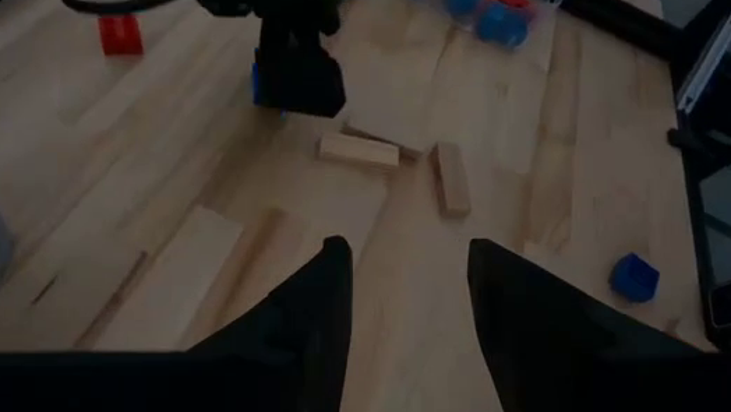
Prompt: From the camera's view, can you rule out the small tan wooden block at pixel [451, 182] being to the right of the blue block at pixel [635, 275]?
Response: yes

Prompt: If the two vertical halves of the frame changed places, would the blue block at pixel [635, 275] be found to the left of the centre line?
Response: yes

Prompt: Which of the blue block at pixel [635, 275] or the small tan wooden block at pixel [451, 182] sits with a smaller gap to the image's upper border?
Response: the small tan wooden block

